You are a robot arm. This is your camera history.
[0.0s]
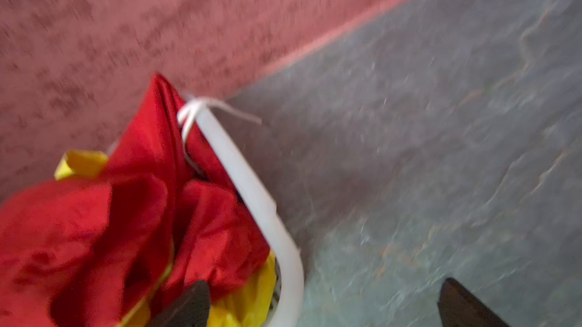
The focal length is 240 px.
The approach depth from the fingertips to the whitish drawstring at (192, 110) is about 6 inches.
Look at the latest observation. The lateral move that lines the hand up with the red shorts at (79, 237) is 6 inches to the left.
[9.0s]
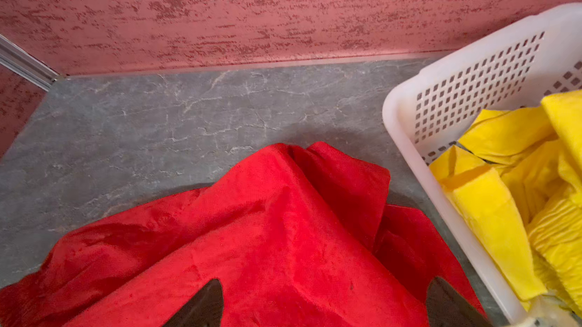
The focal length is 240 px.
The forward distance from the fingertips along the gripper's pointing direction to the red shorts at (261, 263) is 4 inches.
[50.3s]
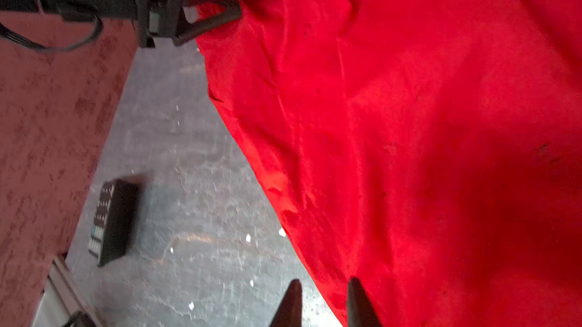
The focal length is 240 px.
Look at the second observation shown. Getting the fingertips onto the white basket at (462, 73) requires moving 6 inches to the right, 2 inches up and 8 inches forward.
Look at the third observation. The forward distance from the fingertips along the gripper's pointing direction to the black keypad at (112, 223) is 9 inches.
